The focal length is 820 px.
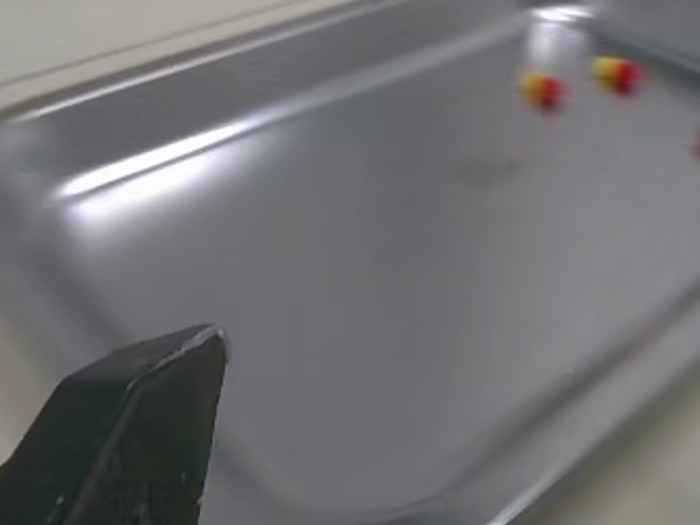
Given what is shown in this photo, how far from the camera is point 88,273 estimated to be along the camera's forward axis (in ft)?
0.777

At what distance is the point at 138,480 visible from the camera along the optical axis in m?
0.075

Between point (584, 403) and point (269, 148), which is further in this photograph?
point (269, 148)

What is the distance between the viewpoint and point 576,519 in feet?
0.540

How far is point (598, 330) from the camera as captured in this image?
0.681 feet

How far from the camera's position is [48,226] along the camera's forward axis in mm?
254

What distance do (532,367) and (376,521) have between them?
73mm

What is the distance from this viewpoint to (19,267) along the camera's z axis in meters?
0.206

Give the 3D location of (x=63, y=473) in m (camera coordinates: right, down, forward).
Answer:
(-0.022, 0.017, 0.067)

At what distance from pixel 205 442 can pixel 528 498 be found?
69 mm

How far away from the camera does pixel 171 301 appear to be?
0.225 m

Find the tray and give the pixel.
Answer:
(355,276)

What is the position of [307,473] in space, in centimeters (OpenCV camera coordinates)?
(-0.9, 4.5, 17.6)

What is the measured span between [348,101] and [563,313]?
138mm

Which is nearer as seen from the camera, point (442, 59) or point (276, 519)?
point (276, 519)

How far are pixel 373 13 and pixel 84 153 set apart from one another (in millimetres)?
127

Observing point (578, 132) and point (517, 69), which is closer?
point (578, 132)

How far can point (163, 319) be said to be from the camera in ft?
0.720
